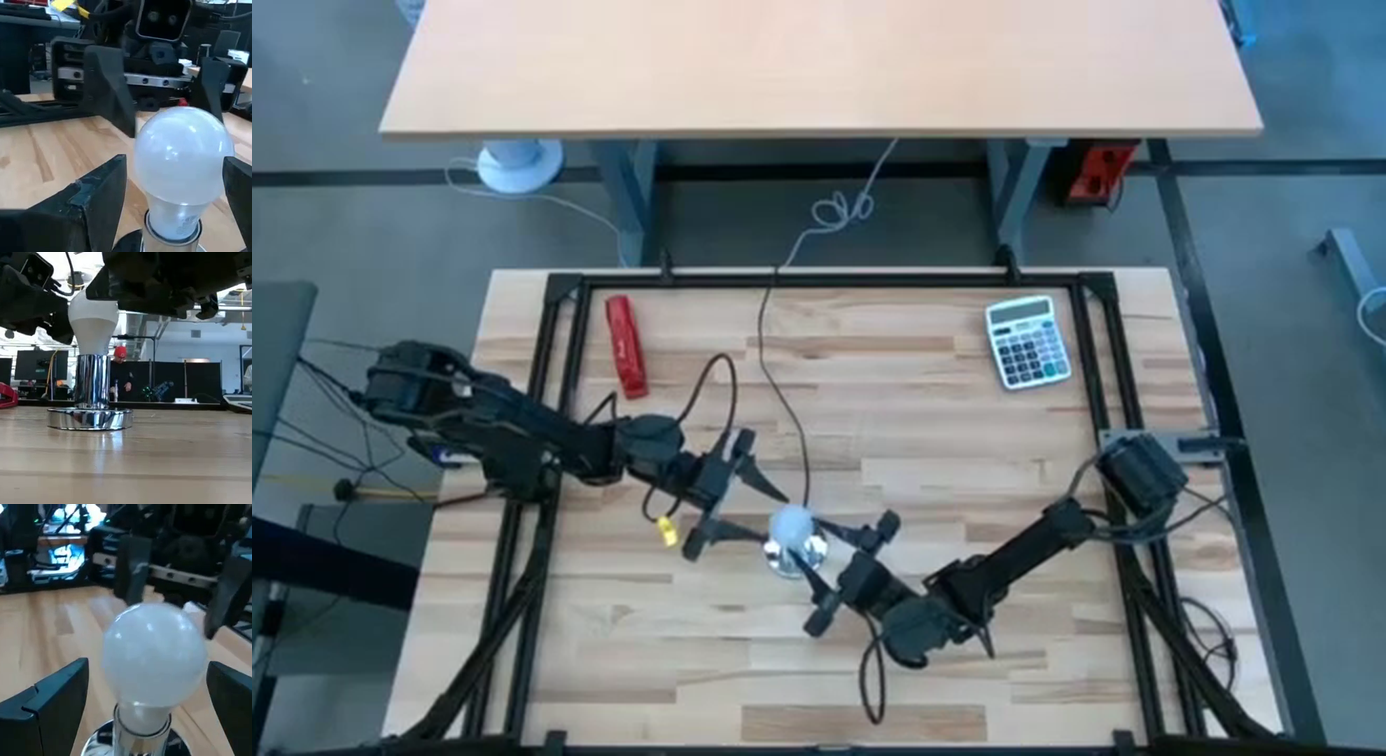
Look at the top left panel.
Query: What lateral offset separates the lightbulb seen at 182,164 from the gripper's fingertips?
Result: 0.4 centimeters right
Query: Give the depth of the lightbulb seen at 182,164 relative to the camera.
Result: 11.3 centimeters
